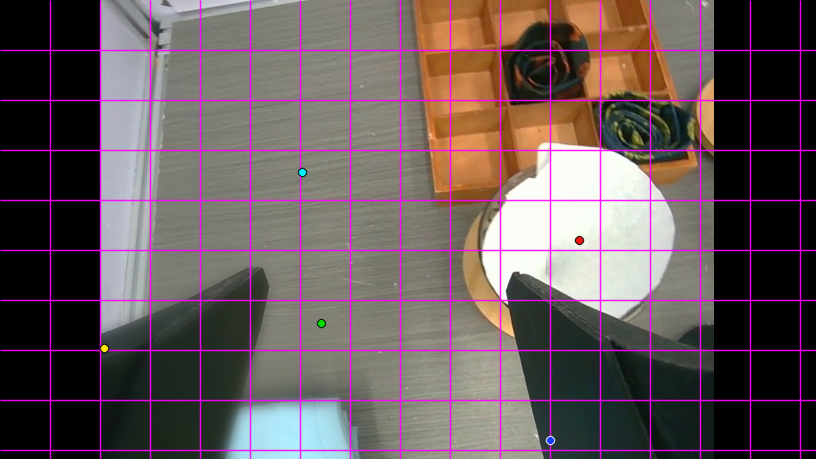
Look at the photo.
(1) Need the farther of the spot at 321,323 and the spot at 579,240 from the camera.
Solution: The spot at 321,323
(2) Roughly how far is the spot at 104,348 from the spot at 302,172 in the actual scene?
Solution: 44.1 centimetres
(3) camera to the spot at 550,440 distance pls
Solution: 11.2 centimetres
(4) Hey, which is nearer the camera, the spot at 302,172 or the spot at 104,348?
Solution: The spot at 104,348
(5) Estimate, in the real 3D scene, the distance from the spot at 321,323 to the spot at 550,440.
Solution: 36.2 centimetres
